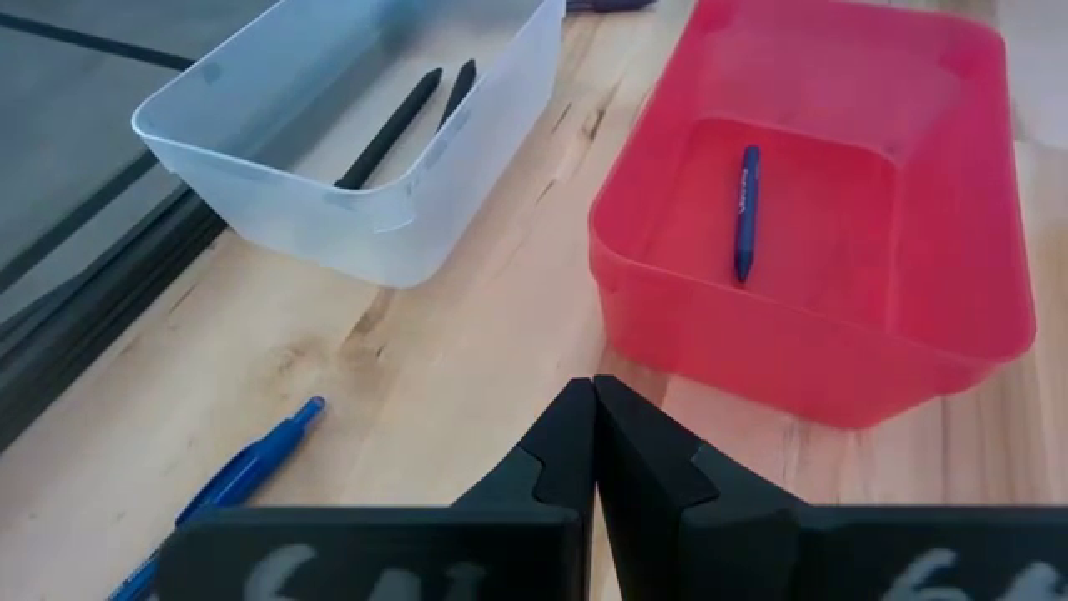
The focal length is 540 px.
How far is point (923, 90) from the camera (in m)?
0.255
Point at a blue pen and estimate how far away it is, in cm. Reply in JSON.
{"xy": [234, 484], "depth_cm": 18.6}
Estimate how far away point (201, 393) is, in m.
0.214
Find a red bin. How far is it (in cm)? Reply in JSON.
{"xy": [818, 217], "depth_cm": 26.0}
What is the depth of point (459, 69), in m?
0.335
